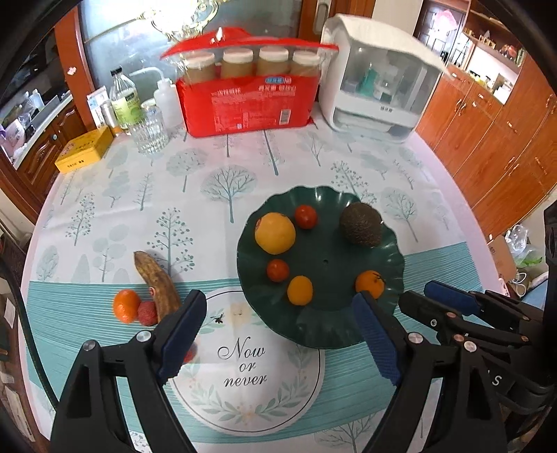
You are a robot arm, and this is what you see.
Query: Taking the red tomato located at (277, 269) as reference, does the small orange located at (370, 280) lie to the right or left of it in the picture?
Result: right
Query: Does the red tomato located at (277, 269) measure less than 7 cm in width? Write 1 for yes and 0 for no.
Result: 1
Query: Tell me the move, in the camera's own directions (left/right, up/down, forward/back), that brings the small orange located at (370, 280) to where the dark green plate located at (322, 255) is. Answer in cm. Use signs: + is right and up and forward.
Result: [-5.7, +3.0, +4.5]
